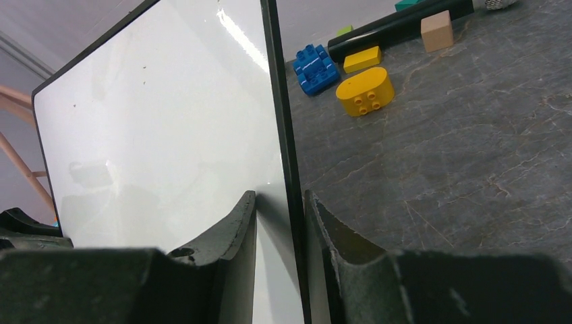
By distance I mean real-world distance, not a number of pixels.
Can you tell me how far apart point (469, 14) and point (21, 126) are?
96.2cm

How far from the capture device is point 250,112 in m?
0.138

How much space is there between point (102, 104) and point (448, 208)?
0.990ft

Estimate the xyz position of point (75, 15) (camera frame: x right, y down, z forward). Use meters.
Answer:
(-0.450, -0.318, 0.619)

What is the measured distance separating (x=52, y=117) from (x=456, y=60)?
464 millimetres

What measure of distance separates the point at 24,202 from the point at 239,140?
0.861 meters

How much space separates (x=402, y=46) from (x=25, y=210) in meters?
0.917

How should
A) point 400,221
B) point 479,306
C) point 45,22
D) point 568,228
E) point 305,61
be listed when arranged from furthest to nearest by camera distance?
1. point 45,22
2. point 305,61
3. point 400,221
4. point 568,228
5. point 479,306

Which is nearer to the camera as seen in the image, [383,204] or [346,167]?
[383,204]

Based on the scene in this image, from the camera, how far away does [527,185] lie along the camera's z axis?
0.219 meters

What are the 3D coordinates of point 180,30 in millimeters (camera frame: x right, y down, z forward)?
(-59, -75, 163)

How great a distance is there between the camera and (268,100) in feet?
0.428

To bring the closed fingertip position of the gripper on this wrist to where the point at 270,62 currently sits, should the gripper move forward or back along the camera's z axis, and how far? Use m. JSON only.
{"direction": "back", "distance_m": 0.022}

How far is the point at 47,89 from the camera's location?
0.331m

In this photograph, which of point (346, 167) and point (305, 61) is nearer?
point (346, 167)

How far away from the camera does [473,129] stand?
269 millimetres

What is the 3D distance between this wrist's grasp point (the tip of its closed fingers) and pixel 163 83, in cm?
10.4

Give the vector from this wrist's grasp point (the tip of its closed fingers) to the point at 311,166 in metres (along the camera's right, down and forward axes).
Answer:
(0.034, -0.013, 0.206)

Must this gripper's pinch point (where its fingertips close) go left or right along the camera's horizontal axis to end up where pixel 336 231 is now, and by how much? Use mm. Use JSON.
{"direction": "right", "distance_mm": 18}

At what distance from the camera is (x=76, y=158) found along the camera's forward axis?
30.0 cm

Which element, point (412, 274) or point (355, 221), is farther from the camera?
point (355, 221)

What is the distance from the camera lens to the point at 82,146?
0.285 metres

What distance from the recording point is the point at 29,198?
2.398ft

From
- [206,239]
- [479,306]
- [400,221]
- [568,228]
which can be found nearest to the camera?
[479,306]

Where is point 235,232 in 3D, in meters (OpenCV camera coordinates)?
(-0.015, 0.021, 0.090)

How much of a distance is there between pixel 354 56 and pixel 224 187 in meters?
0.337

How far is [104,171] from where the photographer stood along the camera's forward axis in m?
0.260
